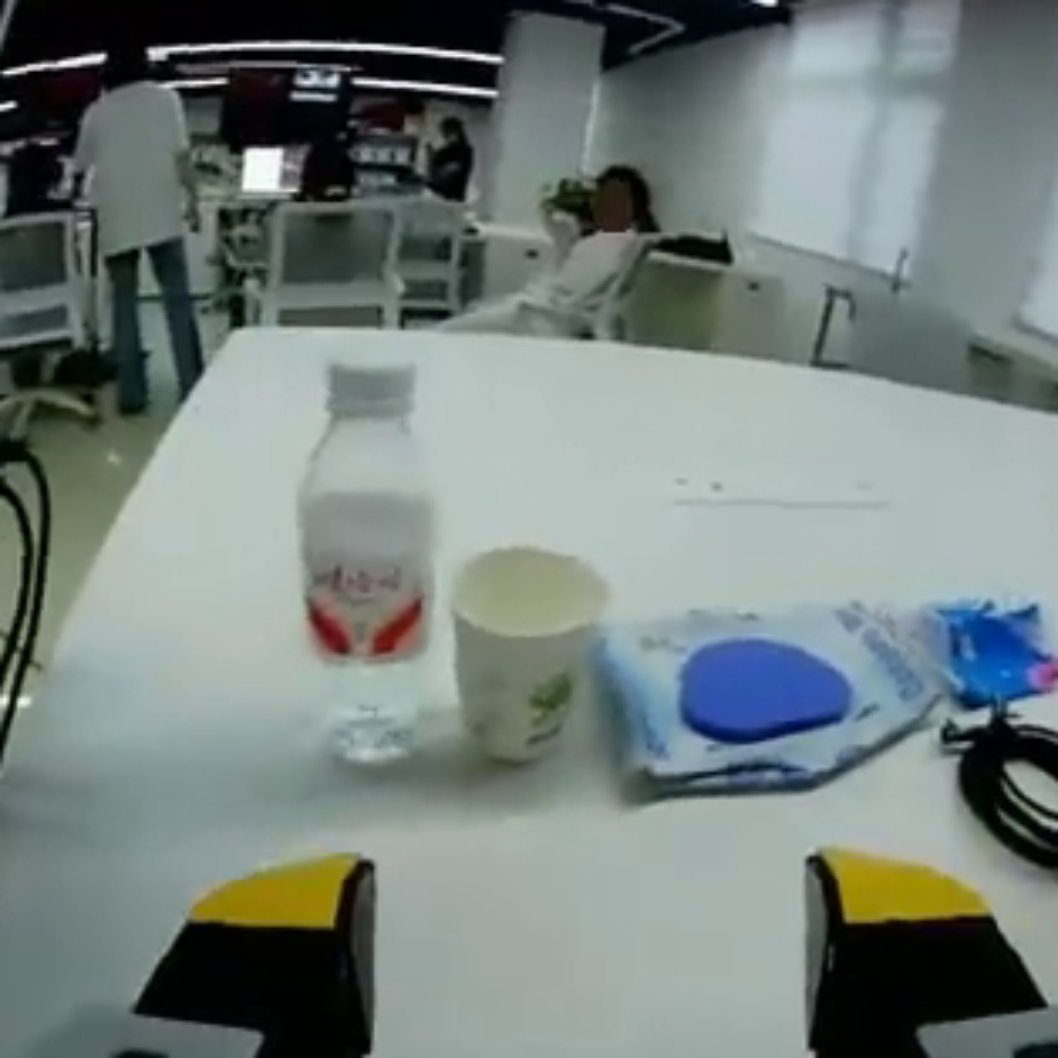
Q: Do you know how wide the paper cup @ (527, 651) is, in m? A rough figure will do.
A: 0.06 m.
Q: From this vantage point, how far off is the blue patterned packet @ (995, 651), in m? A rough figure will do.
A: 0.47 m.
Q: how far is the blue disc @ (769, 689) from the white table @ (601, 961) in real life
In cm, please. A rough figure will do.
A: 19 cm.
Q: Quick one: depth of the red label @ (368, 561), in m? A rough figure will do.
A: 0.25 m.
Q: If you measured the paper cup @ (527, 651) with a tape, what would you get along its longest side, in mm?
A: 100 mm.
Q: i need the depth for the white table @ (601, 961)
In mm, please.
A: 238 mm.
